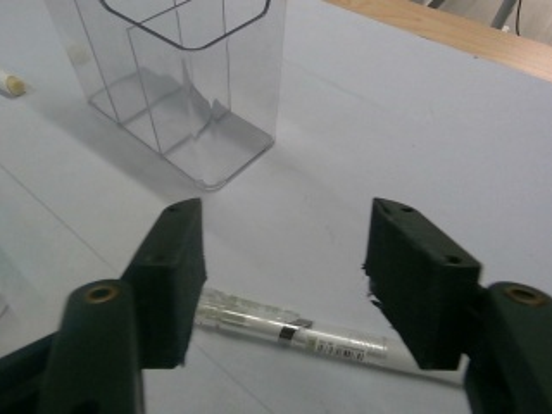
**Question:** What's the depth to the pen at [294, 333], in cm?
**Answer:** 15.6cm

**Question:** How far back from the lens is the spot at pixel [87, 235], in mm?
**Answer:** 188mm

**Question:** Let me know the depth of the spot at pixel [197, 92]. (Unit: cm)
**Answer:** 16.2cm

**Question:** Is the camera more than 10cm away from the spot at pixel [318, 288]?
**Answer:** Yes

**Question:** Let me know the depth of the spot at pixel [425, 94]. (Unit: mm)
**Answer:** 273mm

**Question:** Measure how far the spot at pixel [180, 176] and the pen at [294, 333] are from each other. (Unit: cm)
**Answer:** 11.1cm

